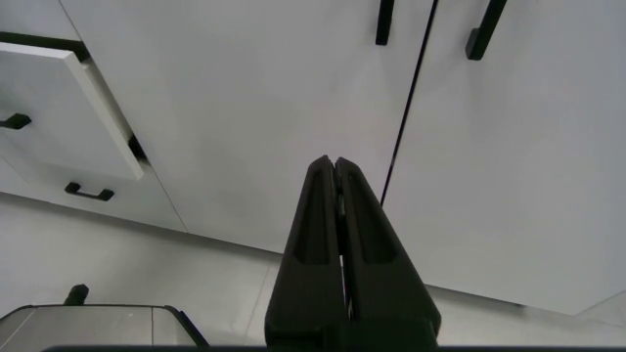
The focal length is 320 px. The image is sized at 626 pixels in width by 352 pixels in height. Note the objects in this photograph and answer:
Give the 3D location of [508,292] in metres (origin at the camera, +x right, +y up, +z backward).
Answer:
(0.341, -0.203, -0.570)

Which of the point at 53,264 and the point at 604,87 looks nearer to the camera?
the point at 604,87

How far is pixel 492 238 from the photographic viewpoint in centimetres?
45.7

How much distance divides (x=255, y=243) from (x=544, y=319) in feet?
2.024

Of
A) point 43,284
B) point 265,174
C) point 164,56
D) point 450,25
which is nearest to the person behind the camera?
point 450,25

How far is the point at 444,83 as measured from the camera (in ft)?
0.981

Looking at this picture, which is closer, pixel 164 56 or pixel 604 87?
pixel 604 87

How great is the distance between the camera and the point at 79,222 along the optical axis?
840 mm

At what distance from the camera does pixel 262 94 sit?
366 millimetres

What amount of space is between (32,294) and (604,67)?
3.426ft

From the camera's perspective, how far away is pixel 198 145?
0.463m

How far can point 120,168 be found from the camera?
0.548m

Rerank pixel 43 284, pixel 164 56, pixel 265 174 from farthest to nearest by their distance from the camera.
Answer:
pixel 43 284
pixel 265 174
pixel 164 56

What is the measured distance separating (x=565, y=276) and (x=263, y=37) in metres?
0.553

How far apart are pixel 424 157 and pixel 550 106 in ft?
0.412

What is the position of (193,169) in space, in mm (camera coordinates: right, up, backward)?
(-192, 13, -513)

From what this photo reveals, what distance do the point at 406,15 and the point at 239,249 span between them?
652 mm

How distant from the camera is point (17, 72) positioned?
43.3 cm

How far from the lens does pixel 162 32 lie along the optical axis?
1.117 ft

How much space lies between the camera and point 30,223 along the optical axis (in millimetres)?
842

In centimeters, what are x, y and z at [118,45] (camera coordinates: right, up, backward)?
(-22.4, 15.2, -36.9)

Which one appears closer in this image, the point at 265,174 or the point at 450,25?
the point at 450,25

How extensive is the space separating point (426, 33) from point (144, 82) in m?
0.333
